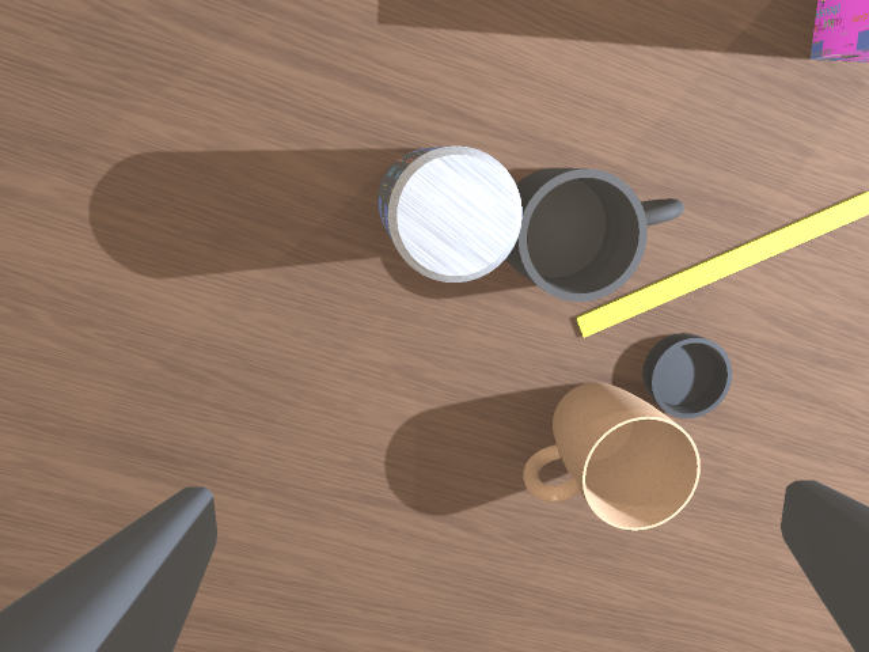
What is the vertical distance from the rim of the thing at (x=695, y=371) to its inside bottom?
16 mm.
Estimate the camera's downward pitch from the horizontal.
75 degrees.
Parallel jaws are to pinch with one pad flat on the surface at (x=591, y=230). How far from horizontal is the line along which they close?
90 degrees.
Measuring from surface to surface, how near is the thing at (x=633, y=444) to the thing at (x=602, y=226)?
68 mm.
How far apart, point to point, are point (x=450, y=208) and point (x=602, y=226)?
166 mm.
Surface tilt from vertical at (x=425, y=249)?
90 degrees.
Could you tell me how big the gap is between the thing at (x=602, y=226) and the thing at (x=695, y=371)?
73 mm.
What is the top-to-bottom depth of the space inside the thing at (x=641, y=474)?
85 mm.
